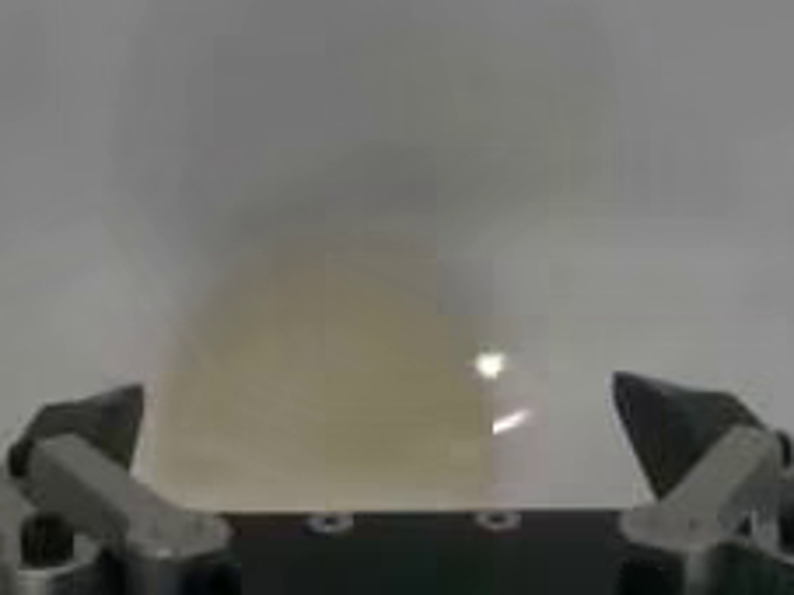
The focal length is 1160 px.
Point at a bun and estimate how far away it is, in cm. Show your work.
Pixel: (344, 369)
Endpoints: (155, 379), (484, 379)
Size in the image = 484 − 155 = 329 px
Real size ≈ 8.0 cm
Distance from the camera = focal length × real size ÷ size in the image = 1160 × 8.0 ÷ 329 = 28.2 cm
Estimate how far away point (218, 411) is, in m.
0.277
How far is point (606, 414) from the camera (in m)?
0.291
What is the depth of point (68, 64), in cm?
26.5
